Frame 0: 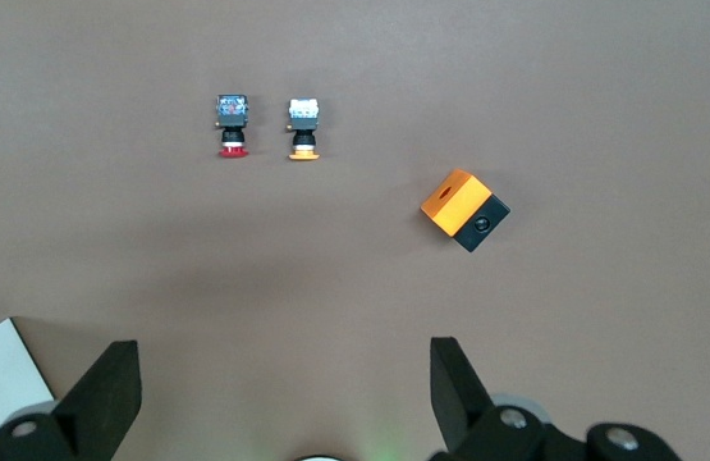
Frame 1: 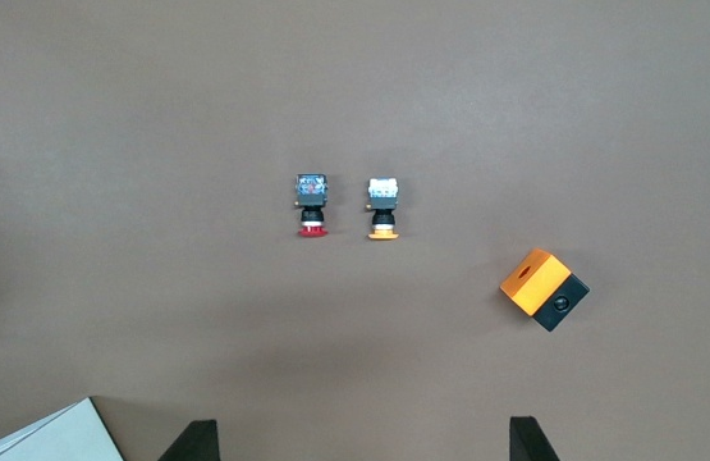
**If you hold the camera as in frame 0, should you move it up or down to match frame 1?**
up

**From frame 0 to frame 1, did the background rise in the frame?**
no

